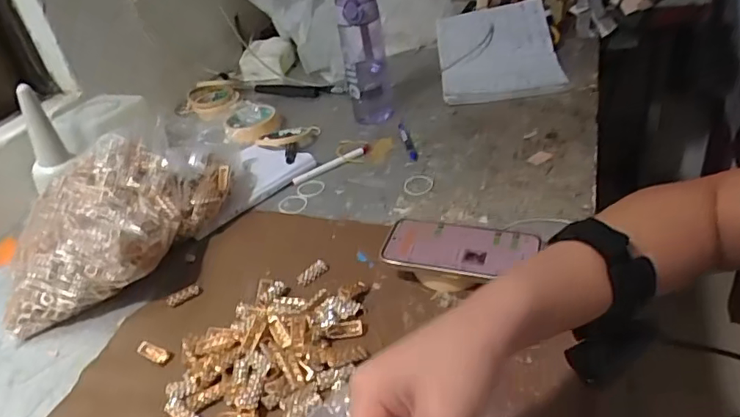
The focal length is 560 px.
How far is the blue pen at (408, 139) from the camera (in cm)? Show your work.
Edge pixels: (400, 122), (416, 160)
Physical size across the view ≈ 6.4 cm
Size in pixels = √((416 - 400)² + (160 - 122)²) = 41 px
Distance from the camera = focal length · physical size / size in pixels = 560 · 6.4 / 41 = 87.4 cm
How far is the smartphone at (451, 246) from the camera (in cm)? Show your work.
Edge pixels: (387, 236), (534, 254)
Physical size across the view ≈ 15.2 cm
Size in pixels = √((534 - 387)² + (254 - 236)²) = 148 px
Distance from the camera = focal length · physical size / size in pixels = 560 · 15.2 / 148 = 57.5 cm
